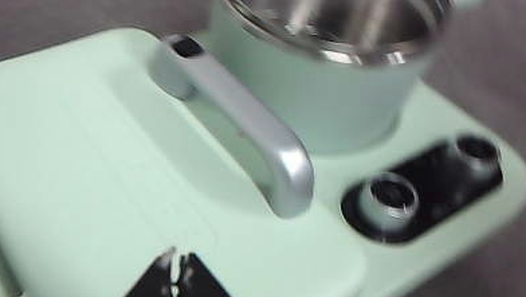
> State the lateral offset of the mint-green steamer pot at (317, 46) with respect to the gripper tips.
8.2 centimeters to the right
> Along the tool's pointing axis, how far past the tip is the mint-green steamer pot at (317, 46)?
Approximately 25.1 centimeters
